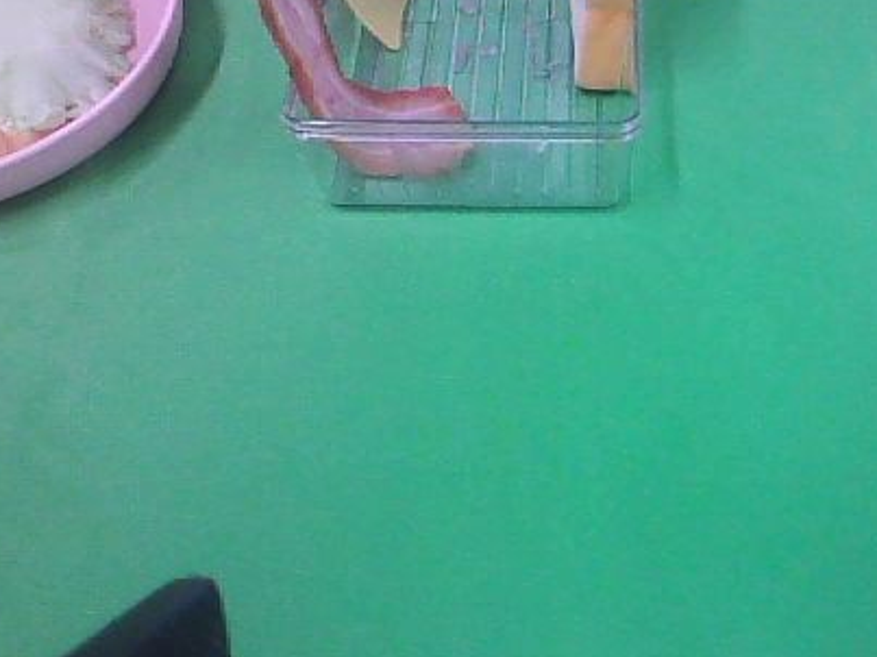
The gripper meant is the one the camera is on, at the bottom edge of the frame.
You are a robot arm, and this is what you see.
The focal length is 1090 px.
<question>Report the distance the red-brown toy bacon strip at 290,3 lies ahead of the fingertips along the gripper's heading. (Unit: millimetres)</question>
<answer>Still 322 millimetres.</answer>
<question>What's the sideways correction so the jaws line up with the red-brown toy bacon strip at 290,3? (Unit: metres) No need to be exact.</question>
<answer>It comes to 0.10 metres to the left.</answer>
